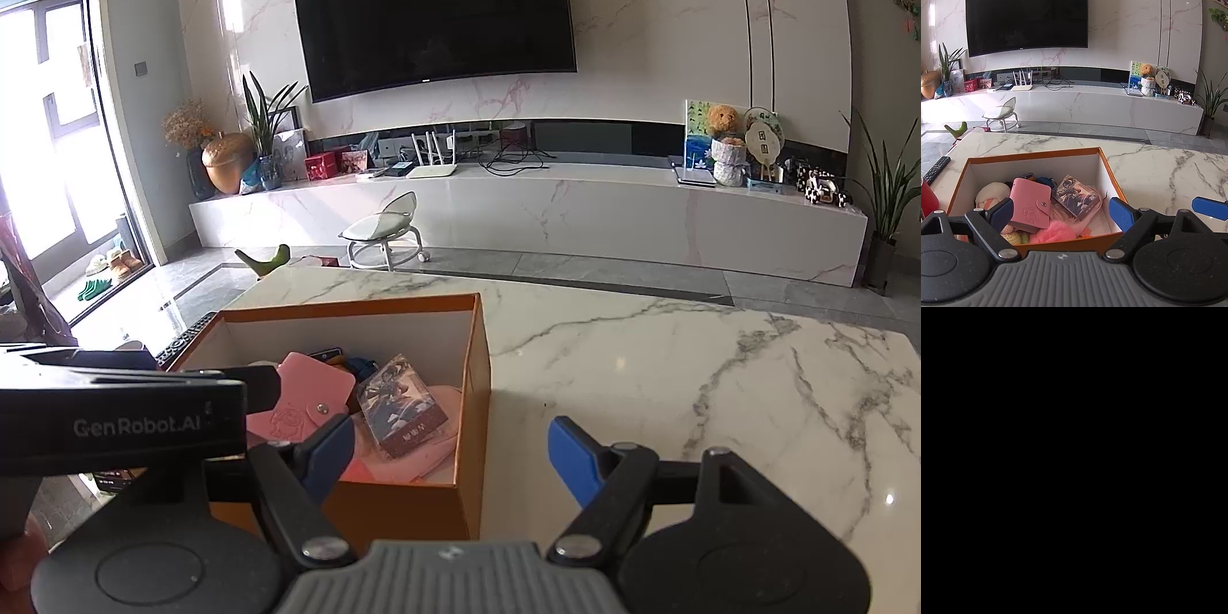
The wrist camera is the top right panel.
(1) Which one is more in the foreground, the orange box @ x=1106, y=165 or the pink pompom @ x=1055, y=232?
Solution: The pink pompom, by the look of it.
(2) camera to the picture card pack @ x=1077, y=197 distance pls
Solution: Its depth is about 33.3 cm.
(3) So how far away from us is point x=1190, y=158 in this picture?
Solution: 57.0 cm, roughly.
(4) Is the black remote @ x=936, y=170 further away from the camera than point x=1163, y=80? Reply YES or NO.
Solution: NO.
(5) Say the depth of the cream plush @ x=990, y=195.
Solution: The cream plush @ x=990, y=195 sits about 32.1 cm away.
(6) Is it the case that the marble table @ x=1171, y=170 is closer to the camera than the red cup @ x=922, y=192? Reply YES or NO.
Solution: NO.
